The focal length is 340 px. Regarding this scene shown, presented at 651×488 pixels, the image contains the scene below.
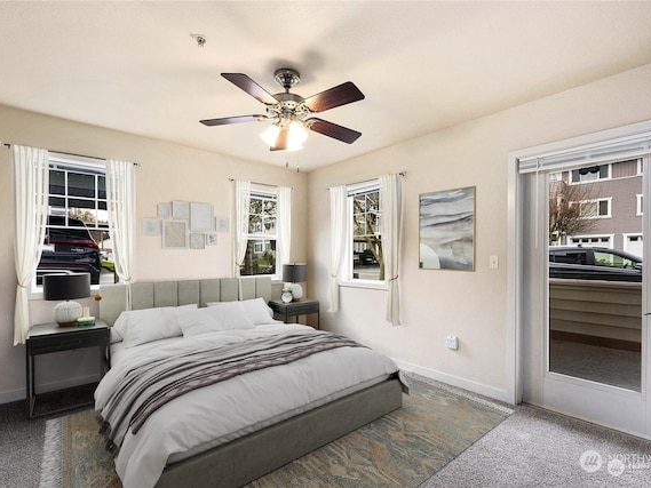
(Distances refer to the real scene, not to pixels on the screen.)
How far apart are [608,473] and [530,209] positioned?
2068 millimetres

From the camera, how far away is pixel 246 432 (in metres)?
2.16

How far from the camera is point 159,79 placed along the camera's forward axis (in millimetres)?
2665

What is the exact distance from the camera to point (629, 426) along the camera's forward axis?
265cm

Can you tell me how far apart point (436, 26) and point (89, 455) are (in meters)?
3.60

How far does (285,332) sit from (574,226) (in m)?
2.82

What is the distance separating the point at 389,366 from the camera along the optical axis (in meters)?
3.03

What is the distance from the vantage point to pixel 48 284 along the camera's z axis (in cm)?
306

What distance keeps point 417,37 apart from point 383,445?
2.81 metres

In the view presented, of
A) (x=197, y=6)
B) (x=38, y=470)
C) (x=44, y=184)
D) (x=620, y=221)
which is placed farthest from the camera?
(x=44, y=184)

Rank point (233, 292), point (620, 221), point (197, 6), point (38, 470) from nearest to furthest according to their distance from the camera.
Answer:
point (197, 6), point (38, 470), point (620, 221), point (233, 292)

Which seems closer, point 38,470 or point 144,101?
point 38,470

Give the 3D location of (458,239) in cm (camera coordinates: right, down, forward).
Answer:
(141, -5, 367)

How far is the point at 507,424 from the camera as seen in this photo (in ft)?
9.32

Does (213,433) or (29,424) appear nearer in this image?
(213,433)

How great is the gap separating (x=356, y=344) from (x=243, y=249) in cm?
226

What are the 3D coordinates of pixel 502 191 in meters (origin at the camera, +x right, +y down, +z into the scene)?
(1.70, -0.50, 3.31)

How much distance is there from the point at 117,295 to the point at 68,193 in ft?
3.88

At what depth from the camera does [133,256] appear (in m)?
3.87

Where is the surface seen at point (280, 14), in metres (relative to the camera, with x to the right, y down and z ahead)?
(-0.25, -1.30, 1.95)

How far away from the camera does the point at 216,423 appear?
2.02 meters

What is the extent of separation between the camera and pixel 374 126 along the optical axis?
3.64m

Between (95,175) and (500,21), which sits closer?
(500,21)
